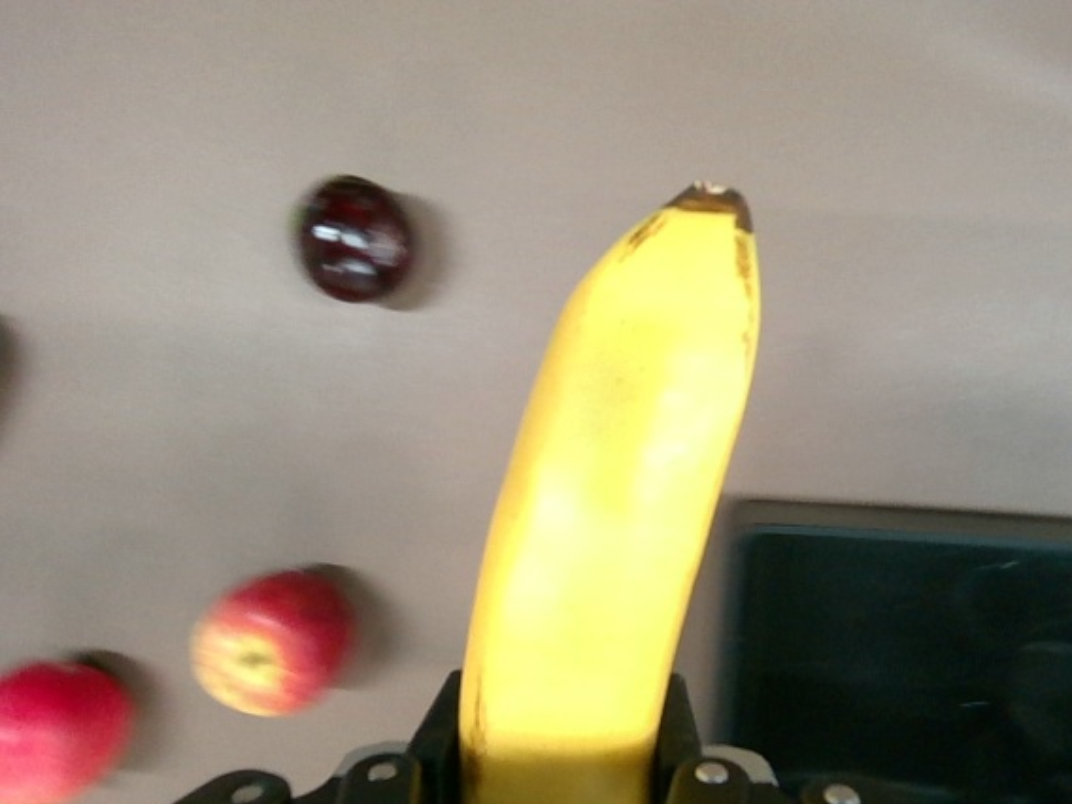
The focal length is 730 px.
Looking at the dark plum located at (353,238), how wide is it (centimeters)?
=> About 5.5cm, judging by the image.
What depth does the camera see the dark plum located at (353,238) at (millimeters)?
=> Looks like 349mm.
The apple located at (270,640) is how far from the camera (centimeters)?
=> Approximately 36.6cm.
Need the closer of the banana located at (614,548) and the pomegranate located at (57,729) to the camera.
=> The banana is in front.
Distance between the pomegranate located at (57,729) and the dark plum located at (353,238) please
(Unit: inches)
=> Around 12.0in, point to point.
